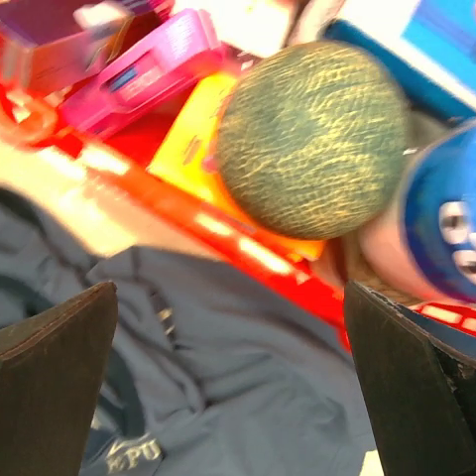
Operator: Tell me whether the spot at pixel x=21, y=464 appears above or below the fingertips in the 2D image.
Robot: below
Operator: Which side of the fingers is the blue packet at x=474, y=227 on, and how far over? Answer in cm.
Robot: 11.2 cm to the right
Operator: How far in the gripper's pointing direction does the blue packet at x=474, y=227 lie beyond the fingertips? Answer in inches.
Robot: around 1.5 in
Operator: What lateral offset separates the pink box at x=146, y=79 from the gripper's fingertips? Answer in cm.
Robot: 6.7 cm to the left
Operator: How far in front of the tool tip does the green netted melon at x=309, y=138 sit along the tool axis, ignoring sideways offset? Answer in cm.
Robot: around 8.4 cm
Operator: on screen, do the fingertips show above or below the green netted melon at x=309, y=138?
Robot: below
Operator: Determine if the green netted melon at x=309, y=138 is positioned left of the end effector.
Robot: nope
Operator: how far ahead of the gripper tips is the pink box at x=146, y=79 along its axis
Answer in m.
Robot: around 0.213 m
